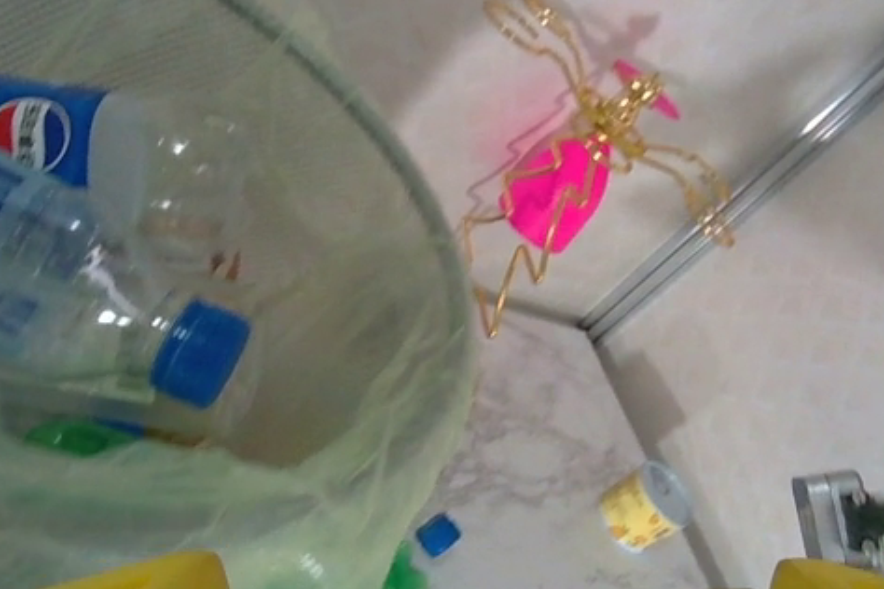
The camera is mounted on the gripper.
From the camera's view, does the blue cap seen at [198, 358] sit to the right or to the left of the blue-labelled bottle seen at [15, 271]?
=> right
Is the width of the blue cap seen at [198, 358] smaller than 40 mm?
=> yes
